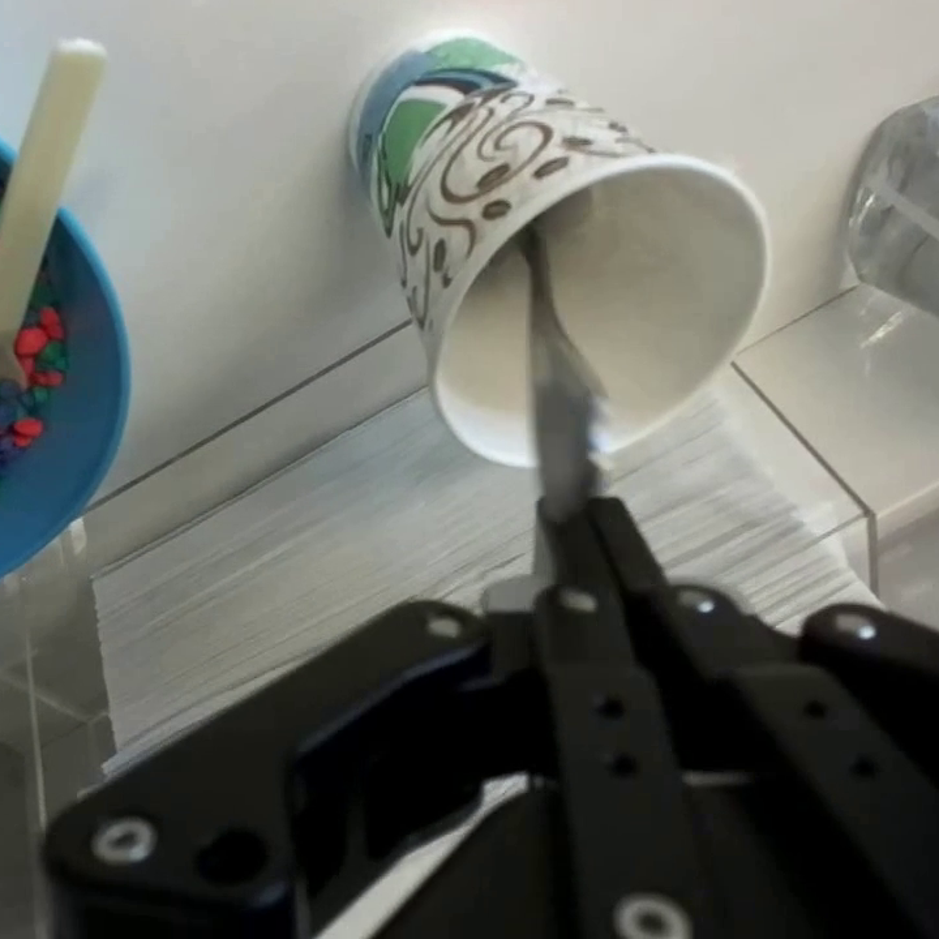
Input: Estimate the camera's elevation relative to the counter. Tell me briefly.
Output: The lens's height over the counter is 0.266 meters.
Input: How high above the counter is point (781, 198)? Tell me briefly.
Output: Relative to the counter, the height of point (781, 198) is 0.000 meters.
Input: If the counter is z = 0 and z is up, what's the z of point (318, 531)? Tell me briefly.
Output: Relative to the counter, the height of point (318, 531) is 0.044 meters.
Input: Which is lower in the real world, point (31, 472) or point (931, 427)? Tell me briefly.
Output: The one that's lower is point (31, 472).
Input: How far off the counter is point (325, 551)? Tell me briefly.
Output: Point (325, 551) is 0.053 meters above the counter.
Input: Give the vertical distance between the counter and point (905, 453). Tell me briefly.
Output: Measured up from the counter, point (905, 453) is at 0.083 meters.
